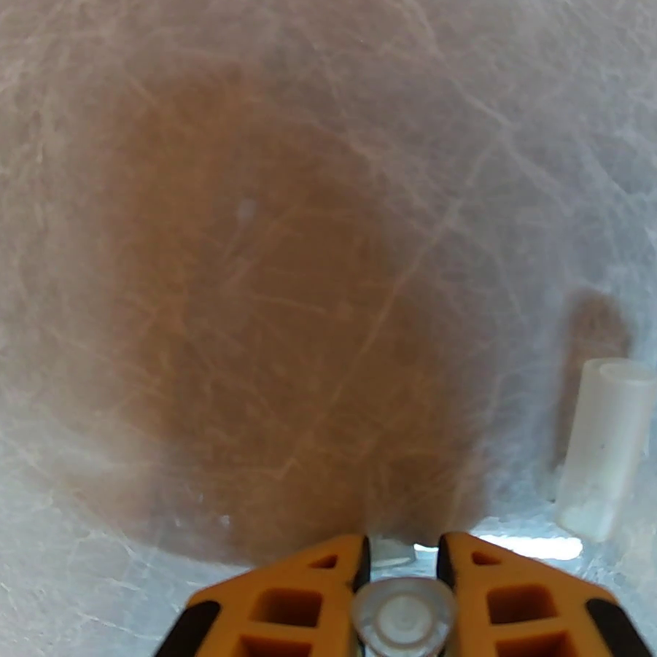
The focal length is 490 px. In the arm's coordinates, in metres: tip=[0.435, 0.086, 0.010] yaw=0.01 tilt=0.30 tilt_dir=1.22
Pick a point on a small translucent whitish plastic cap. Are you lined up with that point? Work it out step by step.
Small translucent whitish plastic cap: at (404, 616)
Going straight down, the gripper lands at: (365, 528)
Offset right in the picture ≈ 0.002 m
Offset up in the picture ≈ 0.007 m (measured parallel to the ground, though from here the point appears below the landing spot)
Picture right, in the arm's axes = (cos(yaw), sin(yaw)) = (cos(0.01), sin(0.01)) = (1.000, 0.010)
Picture up, in the arm's axes = (-sin(yaw), cos(yaw)) = (-0.010, 1.000)
Move = offset right × picture right + offset up × picture up = 0.002 × (1.000, 0.010) + 0.007 × (-0.010, 1.000) = (0.002, 0.007) m
Goal = tip + move = (0.435, 0.086) + (0.002, 0.007) = (0.437, 0.093) m
Distance to move = √(0.002² + 0.007²) = 0.007 m
Lined up (within 0.02 m)? 0.007 < 0.02, so yes
